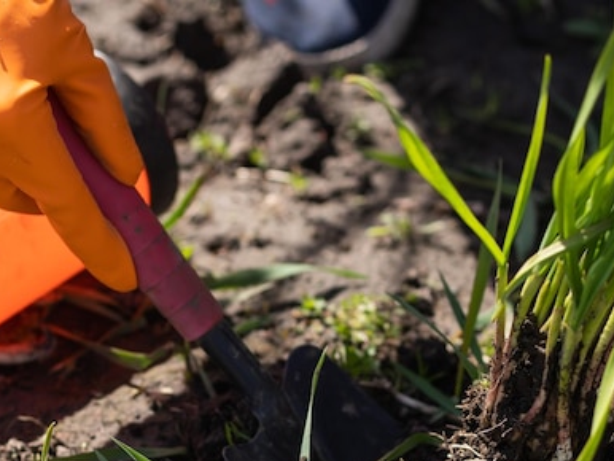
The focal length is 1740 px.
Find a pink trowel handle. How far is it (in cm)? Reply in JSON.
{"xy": [145, 240], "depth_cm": 81.9}
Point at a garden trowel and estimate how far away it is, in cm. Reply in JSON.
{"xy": [209, 328], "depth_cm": 84.6}
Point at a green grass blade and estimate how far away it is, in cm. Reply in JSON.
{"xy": [602, 409], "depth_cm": 66.9}
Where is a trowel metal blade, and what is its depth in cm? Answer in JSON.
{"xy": [338, 415], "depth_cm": 85.3}
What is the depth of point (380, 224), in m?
1.032
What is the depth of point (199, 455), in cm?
86.1
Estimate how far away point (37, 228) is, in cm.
87.7
